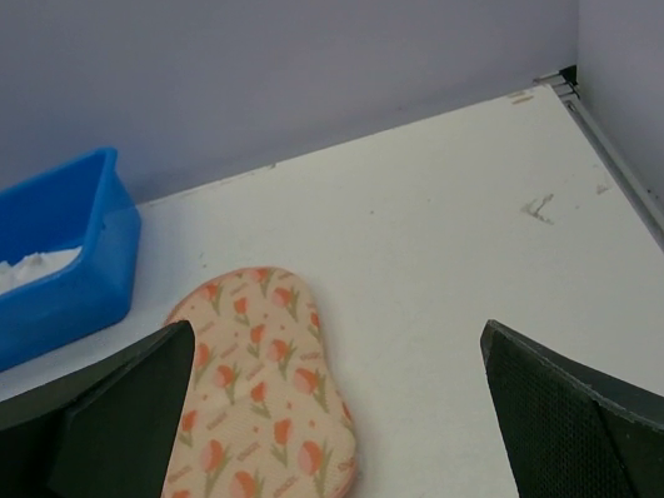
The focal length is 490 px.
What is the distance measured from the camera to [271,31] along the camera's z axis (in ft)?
2.325

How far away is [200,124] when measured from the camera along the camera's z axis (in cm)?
81.0

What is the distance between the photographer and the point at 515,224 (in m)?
0.555

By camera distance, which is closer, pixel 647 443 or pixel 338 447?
pixel 647 443

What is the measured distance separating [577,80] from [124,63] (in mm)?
685

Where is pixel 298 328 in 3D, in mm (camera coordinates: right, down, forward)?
(-35, 82, 510)

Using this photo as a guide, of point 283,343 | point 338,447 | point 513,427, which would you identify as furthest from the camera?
point 283,343

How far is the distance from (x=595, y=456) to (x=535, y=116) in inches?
26.52

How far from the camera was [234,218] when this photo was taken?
74.9cm

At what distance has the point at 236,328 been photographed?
538mm

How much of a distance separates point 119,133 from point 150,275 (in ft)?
0.881

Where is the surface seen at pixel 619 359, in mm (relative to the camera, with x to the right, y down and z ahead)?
(246, 95, 412)

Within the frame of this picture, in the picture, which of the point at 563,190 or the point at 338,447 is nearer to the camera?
the point at 338,447

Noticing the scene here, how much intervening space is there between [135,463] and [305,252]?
53.8cm

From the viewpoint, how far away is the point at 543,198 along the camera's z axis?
0.568 metres

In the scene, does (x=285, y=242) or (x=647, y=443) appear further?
(x=285, y=242)

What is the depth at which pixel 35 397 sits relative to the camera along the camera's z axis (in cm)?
8.9

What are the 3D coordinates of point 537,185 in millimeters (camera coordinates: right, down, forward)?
(245, -75, 584)

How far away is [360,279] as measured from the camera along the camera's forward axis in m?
0.577

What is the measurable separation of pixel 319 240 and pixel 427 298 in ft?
0.598

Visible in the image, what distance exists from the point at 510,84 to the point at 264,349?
56.2cm

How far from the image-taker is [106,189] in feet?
2.286

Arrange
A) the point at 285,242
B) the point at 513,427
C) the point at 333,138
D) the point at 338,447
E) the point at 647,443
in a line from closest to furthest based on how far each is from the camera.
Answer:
1. the point at 647,443
2. the point at 513,427
3. the point at 338,447
4. the point at 285,242
5. the point at 333,138
